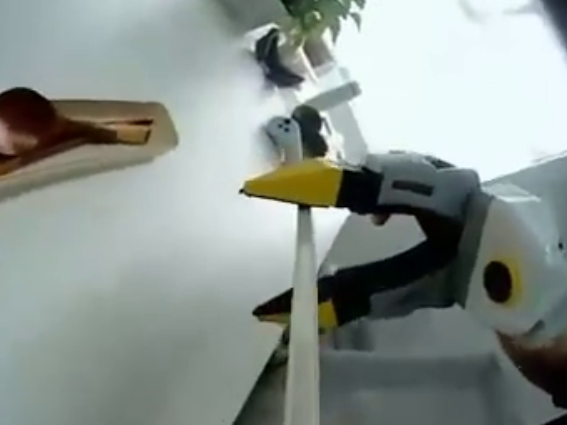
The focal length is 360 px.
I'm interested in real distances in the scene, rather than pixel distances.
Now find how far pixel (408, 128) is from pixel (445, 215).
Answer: 97.6 inches.
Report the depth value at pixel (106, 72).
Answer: 11.7 inches.
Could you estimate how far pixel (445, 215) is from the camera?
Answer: 7.5 inches.
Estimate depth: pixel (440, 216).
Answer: 7.6 inches.
